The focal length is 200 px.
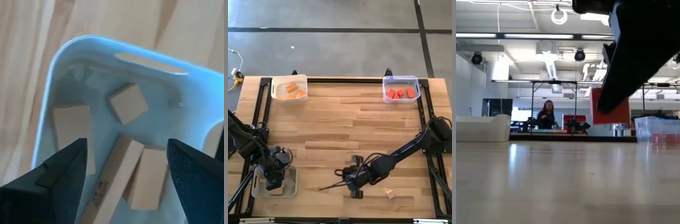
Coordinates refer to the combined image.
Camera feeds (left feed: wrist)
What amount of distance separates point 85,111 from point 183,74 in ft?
0.284

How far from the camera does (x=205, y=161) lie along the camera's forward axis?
0.078 metres

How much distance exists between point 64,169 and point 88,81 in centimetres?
13.7

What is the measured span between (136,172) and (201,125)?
0.073 metres

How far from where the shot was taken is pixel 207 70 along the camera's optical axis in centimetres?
13.2

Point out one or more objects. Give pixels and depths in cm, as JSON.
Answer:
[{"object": "translucent tray", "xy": [204, 81], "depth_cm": 15.3}]

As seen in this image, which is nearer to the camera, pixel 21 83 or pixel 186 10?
pixel 21 83

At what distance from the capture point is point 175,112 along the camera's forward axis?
0.213 metres

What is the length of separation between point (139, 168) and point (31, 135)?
0.348 ft

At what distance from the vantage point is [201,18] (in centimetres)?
23.2

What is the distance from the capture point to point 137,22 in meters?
0.207

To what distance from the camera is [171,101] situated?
21.5 cm

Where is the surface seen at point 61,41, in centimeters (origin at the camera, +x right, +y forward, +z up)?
(-4.7, 18.5, 6.5)

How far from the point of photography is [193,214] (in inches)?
3.19

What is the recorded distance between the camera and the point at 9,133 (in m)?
0.182

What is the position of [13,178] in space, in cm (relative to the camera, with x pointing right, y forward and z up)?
(-9.4, 18.9, -6.3)

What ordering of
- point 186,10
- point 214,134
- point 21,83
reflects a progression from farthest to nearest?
point 214,134, point 186,10, point 21,83

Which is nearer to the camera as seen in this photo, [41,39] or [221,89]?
[221,89]
